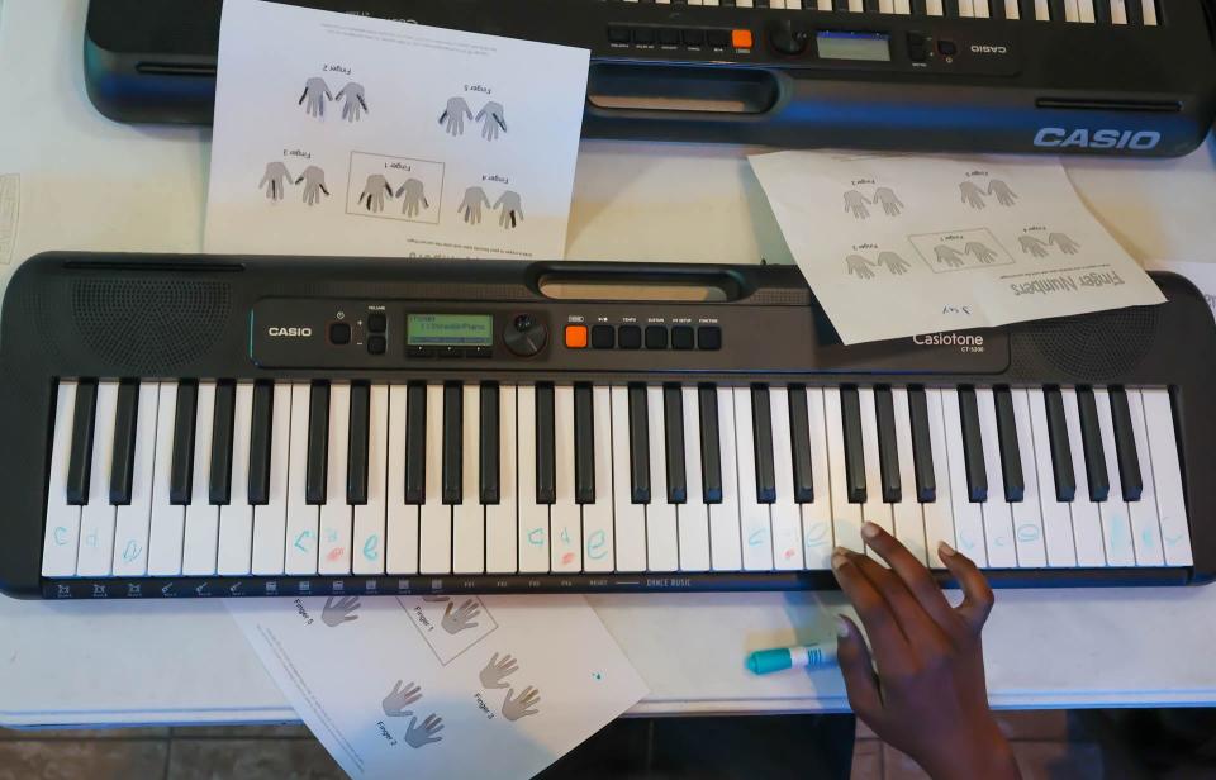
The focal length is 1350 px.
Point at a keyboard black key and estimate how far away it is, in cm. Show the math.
Position in the image: (184, 445)
Opposite edges: (179, 505), (188, 381)
Span in pixels = √((188 - 179)² + (505 - 381)²) = 124 px
Actual span ≈ 8.9 cm
Depth = focal length × actual span / span in pixels = 1350 × 8.9 / 124 = 96.9 cm
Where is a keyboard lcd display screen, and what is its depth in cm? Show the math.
Position in the image: (450, 331)
Opposite edges: (405, 329), (493, 331)
Span in pixels = √((493 - 405)² + (331 - 329)²) = 88 px
Actual span ≈ 6.4 cm
Depth = focal length × actual span / span in pixels = 1350 × 6.4 / 88 = 98.2 cm
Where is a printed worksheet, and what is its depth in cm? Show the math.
Position in the image: (943, 243)
Opposite edges: (775, 213), (1163, 296)
Span in pixels = √((1163 - 775)² + (296 - 213)²) = 397 px
Actual span ≈ 31.1 cm
Depth = focal length × actual span / span in pixels = 1350 × 31.1 / 397 = 105.8 cm
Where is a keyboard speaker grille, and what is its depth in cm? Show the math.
Position in the image: (150, 320)
Opposite edges: (75, 322), (227, 320)
Span in pixels = √((227 - 75)² + (322 - 320)²) = 152 px
Actual span ≈ 11.0 cm
Depth = focal length × actual span / span in pixels = 1350 × 11.0 / 152 = 97.7 cm
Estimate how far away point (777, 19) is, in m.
1.060
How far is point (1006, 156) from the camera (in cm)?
112.7
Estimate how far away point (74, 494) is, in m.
0.945
